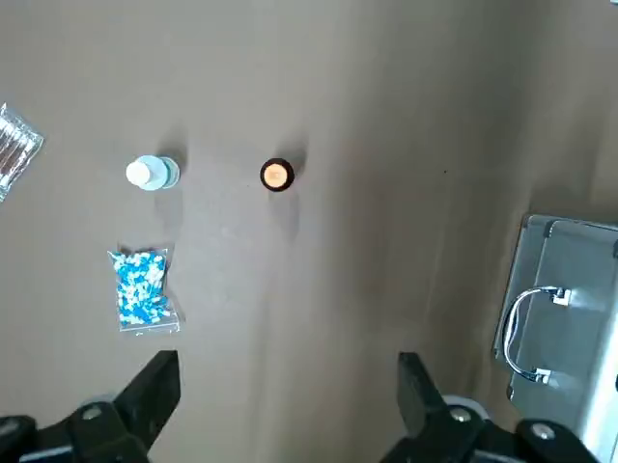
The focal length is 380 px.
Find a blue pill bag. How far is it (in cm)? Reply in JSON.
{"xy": [147, 311], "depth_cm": 58.2}
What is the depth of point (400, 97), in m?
0.547
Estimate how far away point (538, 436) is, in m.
0.087
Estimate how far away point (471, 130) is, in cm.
56.0
